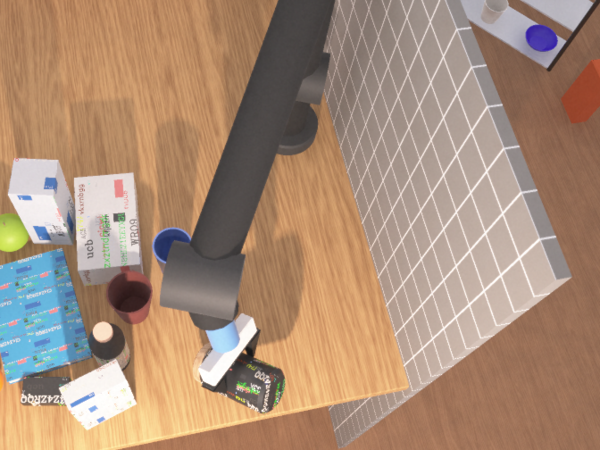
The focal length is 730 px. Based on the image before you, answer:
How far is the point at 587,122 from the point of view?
2.598 m

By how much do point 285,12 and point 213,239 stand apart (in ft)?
1.141

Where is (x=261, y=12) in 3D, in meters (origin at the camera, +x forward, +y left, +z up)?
(1.653, 0.089, 0.486)

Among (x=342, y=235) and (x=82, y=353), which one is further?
(x=342, y=235)

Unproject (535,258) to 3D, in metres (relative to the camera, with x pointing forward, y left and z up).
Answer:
(0.831, -0.265, -0.038)

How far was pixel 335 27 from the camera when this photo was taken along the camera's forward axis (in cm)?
142.3

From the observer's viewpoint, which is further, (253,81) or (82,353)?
(82,353)

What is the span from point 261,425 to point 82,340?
2.871 ft

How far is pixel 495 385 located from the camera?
7.084 feet

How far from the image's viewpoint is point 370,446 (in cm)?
203.9

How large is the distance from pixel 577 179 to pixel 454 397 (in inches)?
35.17

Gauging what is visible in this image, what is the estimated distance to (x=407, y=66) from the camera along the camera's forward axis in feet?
3.613

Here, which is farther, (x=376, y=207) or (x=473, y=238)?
(x=376, y=207)

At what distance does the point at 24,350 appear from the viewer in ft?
4.112

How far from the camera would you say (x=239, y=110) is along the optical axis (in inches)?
41.65

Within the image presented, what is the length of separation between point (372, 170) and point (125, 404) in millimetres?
602

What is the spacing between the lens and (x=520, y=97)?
2.609 m
